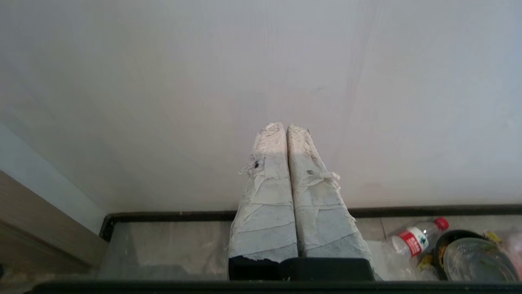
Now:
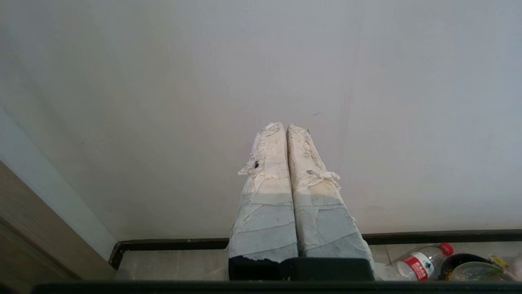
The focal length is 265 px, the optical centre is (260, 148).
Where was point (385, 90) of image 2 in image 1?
[402, 62]
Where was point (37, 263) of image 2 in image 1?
[20, 243]
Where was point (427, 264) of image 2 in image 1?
[422, 240]
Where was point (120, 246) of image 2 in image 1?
[110, 219]
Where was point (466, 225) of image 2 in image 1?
[464, 199]
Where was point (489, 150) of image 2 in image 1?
[506, 129]
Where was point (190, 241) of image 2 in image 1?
[183, 213]
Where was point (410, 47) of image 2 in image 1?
[440, 11]
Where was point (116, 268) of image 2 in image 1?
[107, 241]
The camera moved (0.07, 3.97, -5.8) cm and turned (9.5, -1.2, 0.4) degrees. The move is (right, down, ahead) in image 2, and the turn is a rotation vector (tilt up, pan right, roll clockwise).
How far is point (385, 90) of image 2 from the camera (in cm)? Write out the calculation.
In image 1: (402, 62)
Lens distortion: small
Without the rotation = (402, 62) rotated by (-9.5, 1.2, -0.4) degrees = (403, 107)
Parallax in x = 403 - 385 = 18 px
Pixels from centre = 403 - 260 = 143 px
Depth = (focal length * move right - pixels from centre * move ahead) / parallax = (265 * 0.07 - 143 * (-5.8)) / 18 = (18.55 - (-829.4)) / 18 = 847.95 / 18 = 47.1 cm
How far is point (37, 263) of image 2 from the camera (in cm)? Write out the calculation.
In image 1: (20, 243)
Lens distortion: small
Without the rotation = (20, 243) rotated by (-9.5, 1.2, -0.4) degrees = (13, 296)
Parallax in y = 296 - 263 = 33 px
Pixels from centre = 296 - 148 = 148 px
Depth = (focal length * move down - pixels from centre * move ahead) / parallax = (265 * 3.97 - 148 * (-5.8)) / 33 = (1052.05 - (-858.4)) / 33 = 1910.45 / 33 = 57.9 cm
